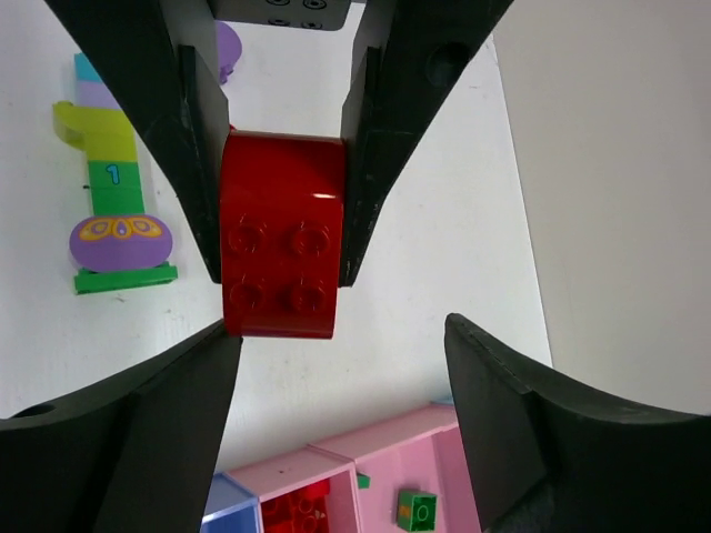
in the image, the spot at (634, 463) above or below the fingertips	below
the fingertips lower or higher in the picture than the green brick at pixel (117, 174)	lower
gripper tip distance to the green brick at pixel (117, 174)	9.3 inches
